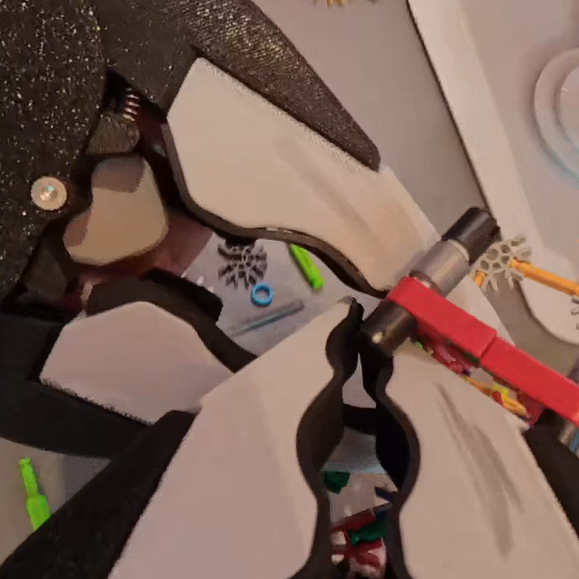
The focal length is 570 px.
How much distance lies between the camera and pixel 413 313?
0.112m

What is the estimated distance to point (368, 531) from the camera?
22.0 cm

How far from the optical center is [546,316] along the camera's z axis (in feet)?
0.876

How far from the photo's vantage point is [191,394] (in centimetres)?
12.4

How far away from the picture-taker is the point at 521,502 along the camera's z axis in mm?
73

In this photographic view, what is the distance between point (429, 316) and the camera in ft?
0.365

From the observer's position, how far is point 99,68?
11.0 cm

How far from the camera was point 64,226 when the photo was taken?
125 millimetres

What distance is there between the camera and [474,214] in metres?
0.119
